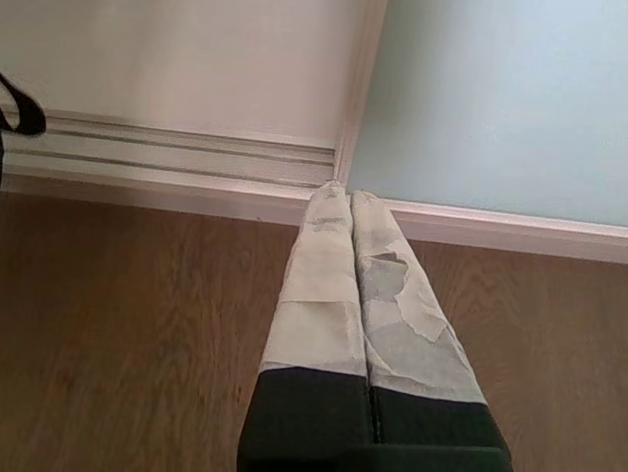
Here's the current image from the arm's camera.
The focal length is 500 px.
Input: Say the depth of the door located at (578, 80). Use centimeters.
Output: approx. 46.6 centimeters
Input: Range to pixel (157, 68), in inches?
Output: approx. 30.8 inches
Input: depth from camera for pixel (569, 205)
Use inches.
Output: approx. 26.5 inches
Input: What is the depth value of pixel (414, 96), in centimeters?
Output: approx. 50.4 centimeters
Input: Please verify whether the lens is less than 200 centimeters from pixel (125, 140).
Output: yep
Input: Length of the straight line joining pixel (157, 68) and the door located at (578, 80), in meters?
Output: approx. 0.598 meters
